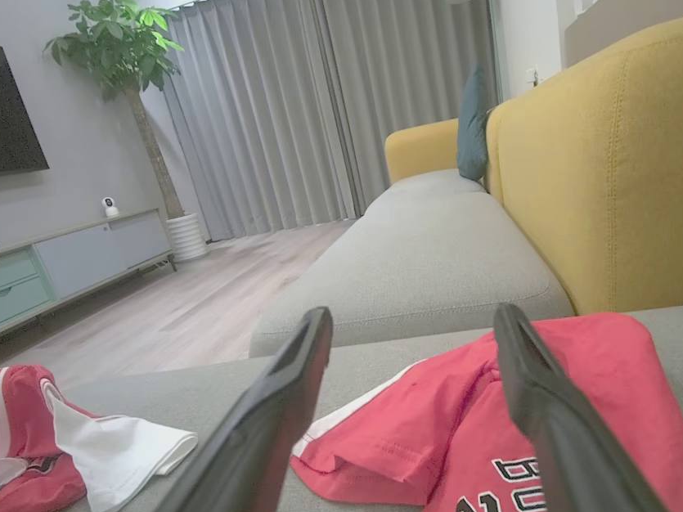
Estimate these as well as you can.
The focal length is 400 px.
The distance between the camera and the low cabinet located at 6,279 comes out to 2.2 metres.
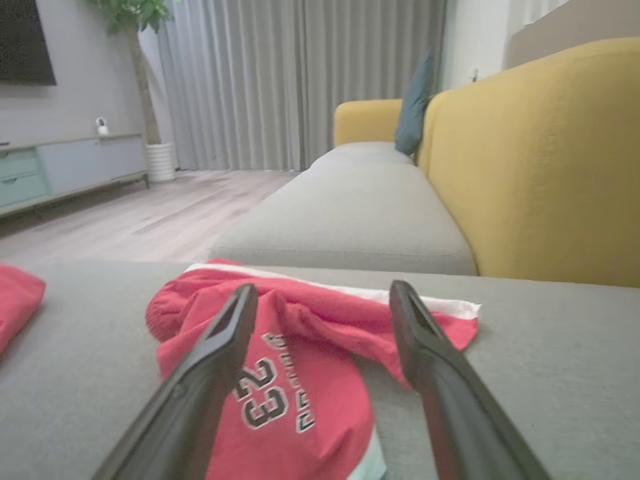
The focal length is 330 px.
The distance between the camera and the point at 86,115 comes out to 2.8 metres.
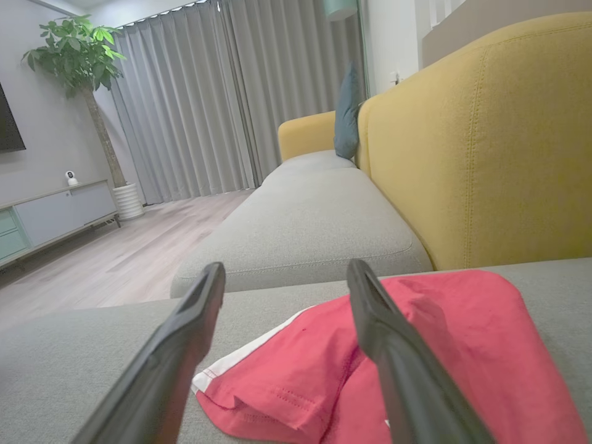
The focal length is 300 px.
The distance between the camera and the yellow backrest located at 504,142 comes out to 0.4 metres.
